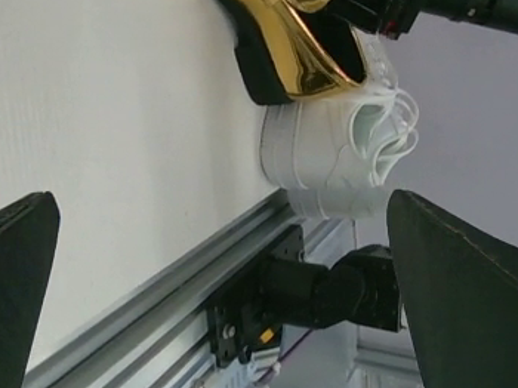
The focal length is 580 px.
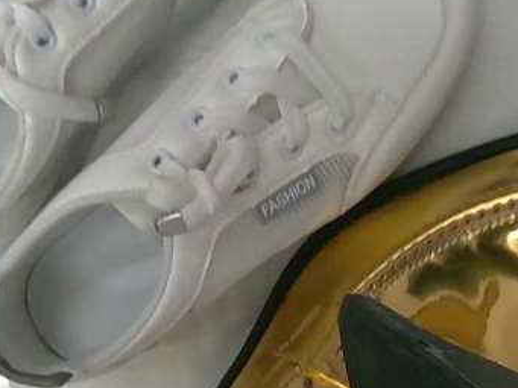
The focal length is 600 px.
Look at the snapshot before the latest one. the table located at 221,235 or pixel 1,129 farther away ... The table located at 221,235.
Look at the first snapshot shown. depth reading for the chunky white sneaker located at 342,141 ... 55.5 centimeters.
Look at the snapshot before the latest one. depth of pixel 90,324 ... 38.2 centimeters.
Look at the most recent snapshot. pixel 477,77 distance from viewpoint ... 27.2 centimeters.
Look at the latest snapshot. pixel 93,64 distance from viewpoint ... 21.3 centimeters.
